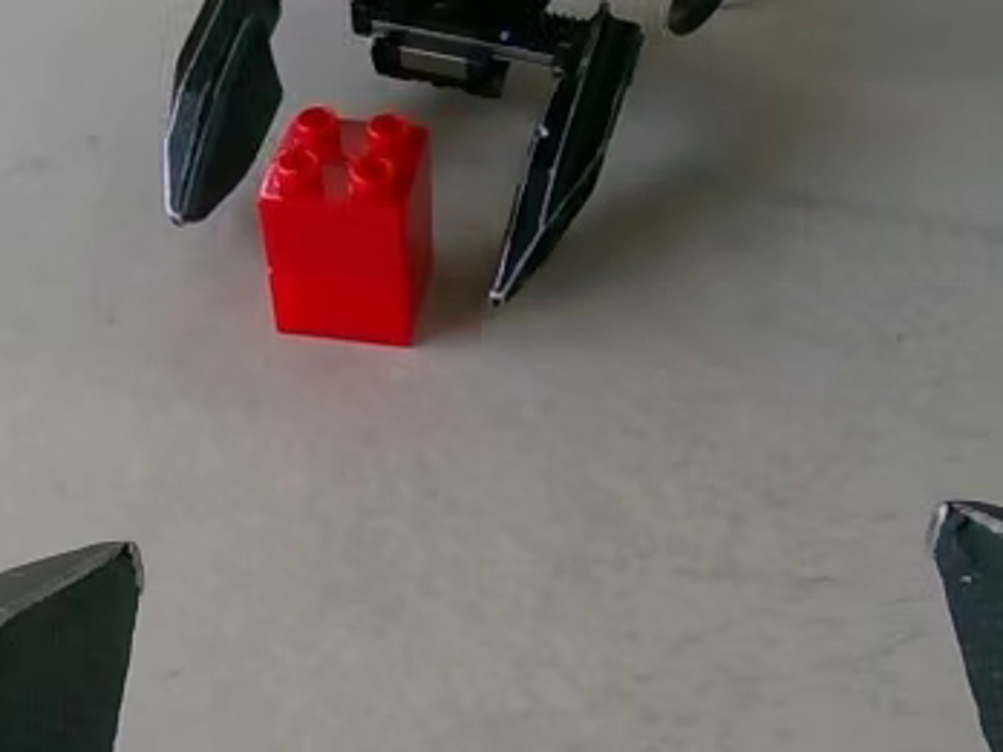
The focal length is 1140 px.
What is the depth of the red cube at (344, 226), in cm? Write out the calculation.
Physical size ≈ 4.8 cm
Opposite edges: (344, 119), (344, 338)
Apparent size = 338 - 119 = 219 px
Distance = focal length · physical size / apparent size = 1140 · 4.8 / 219 = 25.0 cm
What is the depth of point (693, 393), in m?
0.24
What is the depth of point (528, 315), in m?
0.26
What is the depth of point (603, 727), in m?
0.19
